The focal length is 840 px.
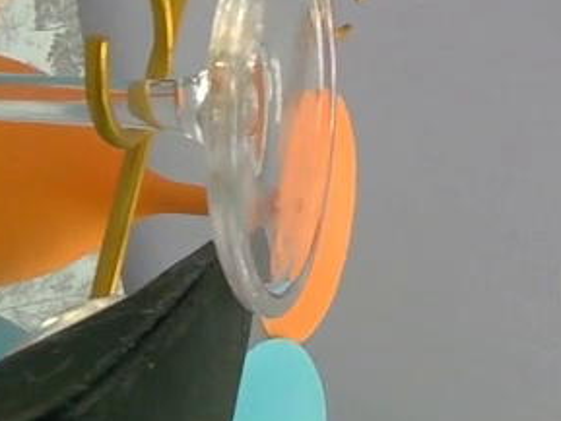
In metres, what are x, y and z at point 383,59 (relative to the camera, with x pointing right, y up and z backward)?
(0.083, 0.121, -0.658)

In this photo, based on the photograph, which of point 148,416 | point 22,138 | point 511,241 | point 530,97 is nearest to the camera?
point 148,416

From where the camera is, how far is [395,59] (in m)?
0.654

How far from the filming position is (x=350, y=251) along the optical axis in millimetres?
750

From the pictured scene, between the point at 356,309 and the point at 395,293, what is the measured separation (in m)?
0.044

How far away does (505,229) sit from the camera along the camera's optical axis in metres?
0.681

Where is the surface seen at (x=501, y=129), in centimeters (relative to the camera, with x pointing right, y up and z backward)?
(17.6, 6.5, -64.4)

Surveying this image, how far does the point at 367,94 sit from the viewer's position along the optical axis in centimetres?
67.6

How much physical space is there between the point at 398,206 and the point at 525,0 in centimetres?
20.8

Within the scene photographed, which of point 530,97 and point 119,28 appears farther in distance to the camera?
point 119,28

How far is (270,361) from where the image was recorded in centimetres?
23.2

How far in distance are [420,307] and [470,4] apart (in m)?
0.279

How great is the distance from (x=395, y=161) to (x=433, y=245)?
8.2 cm

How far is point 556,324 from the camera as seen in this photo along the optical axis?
702 millimetres

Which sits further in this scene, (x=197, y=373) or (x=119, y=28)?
(x=119, y=28)

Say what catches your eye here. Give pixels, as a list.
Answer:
- clear wine glass (270, 107)
- gold wire rack (99, 92)

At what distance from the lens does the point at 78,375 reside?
3.41 inches

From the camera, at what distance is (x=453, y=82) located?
0.644 m
